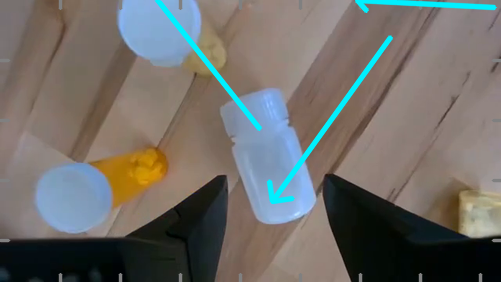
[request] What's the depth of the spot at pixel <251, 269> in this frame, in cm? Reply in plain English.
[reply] It's 16 centimetres away.
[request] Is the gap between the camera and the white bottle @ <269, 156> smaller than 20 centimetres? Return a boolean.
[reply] True
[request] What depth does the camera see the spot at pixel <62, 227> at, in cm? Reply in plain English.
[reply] Approximately 10 centimetres.
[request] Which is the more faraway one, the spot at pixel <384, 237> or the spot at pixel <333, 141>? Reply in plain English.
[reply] I'd go with the spot at pixel <333, 141>.
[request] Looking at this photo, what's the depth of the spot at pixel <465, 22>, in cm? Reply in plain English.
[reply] I'd estimate 13 centimetres.
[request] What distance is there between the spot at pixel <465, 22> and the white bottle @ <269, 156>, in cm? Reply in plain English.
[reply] Close to 12 centimetres.
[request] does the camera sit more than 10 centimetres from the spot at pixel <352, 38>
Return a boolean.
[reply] True
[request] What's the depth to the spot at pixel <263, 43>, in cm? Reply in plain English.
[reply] 14 centimetres or so.
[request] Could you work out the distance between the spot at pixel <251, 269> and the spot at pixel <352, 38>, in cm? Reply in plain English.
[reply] 15 centimetres or so.
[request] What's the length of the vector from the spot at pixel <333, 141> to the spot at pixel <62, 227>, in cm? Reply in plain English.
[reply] Best guess: 13 centimetres.
